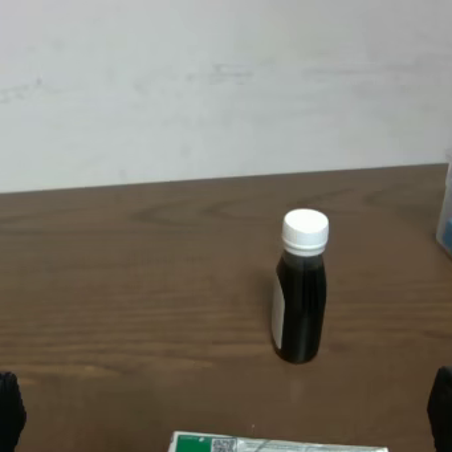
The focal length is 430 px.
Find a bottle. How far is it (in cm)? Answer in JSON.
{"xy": [301, 279], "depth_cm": 29.0}
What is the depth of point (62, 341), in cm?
34.9
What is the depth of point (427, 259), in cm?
43.5
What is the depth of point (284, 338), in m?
0.314
